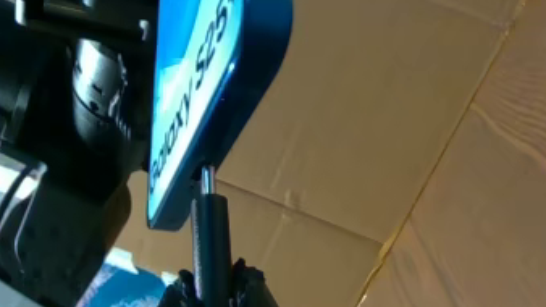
Using depth, how far is the point at column 118, row 165 from the point at column 28, row 118? -> approx. 2.0 inches
Using depth, how far is the point at column 435, row 121 from the point at column 328, row 194? -> approx. 7.9 inches
Using depth, how far is the point at column 285, row 262 from the point at column 112, row 99? -> approx. 29.5 inches
Give the depth of the point at column 328, row 194 relative to the camera. -> approx. 35.1 inches
What's the camera depth reading for the point at column 118, row 165? -> approx. 10.3 inches
Please verify whether the lens is less than 20 inches from the point at column 28, row 118. -> yes
Give the depth of the point at column 545, row 92 relative to the camera. -> approx. 25.6 inches
What's the camera's distance to the point at column 285, row 262? -> approx. 37.0 inches
